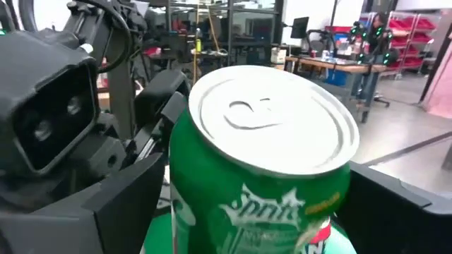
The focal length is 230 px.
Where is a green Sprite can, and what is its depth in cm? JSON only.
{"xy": [264, 142], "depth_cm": 6.8}
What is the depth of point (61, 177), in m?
0.11
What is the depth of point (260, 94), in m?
0.08
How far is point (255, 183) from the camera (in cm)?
6.2
